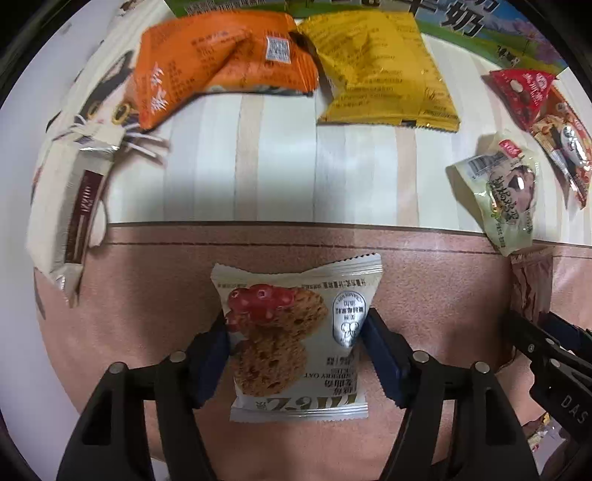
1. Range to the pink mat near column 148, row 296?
Approximately 10.9 centimeters
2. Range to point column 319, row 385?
Approximately 8.8 centimeters
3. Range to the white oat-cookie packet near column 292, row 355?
Approximately 8.9 centimeters
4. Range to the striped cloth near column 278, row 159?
Approximately 10.4 centimeters
